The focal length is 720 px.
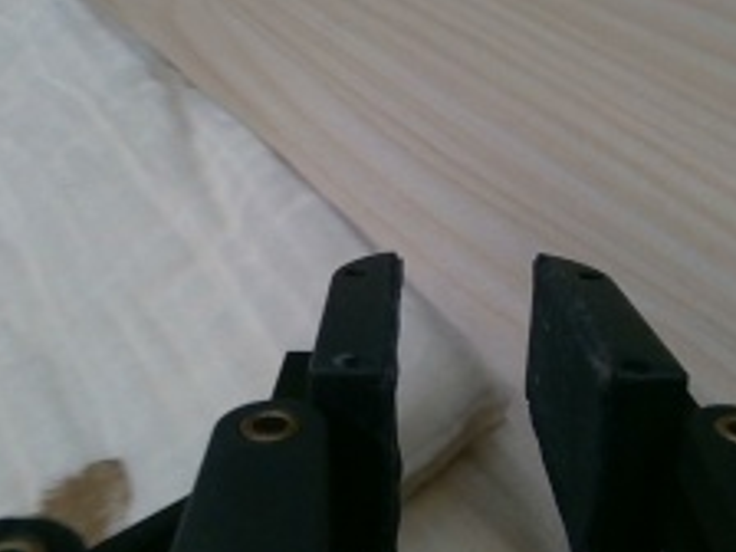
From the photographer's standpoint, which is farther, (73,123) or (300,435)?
(73,123)

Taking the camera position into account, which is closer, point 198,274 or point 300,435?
point 300,435

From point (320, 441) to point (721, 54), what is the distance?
0.523 ft

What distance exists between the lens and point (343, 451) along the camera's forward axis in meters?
0.074

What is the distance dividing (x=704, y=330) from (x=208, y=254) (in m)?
0.104

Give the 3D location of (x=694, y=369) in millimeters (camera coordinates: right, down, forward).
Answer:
(62, 18, 133)

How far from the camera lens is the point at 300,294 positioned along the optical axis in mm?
151

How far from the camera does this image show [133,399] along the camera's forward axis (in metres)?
0.142

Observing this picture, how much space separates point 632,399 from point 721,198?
10.1cm

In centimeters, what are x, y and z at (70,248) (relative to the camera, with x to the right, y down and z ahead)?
(-6.7, -0.6, 16.3)

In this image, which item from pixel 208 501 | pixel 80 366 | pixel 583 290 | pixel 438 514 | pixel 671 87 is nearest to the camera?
pixel 208 501

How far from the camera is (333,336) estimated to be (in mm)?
79

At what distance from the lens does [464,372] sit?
0.438ft

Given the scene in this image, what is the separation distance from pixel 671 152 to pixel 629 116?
0.014 metres

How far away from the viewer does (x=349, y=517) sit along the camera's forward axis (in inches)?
3.00

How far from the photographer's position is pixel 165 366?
145mm

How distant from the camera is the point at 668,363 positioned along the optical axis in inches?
2.84

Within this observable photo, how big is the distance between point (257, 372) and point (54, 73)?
0.110 metres

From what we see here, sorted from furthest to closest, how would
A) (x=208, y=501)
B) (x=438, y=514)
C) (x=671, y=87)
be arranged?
(x=671, y=87)
(x=438, y=514)
(x=208, y=501)

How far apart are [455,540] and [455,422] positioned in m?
0.020

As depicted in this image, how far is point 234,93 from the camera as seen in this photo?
184 mm

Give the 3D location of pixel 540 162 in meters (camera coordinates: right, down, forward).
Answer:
(0.040, -0.026, 0.162)

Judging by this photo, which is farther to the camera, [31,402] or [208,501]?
[31,402]
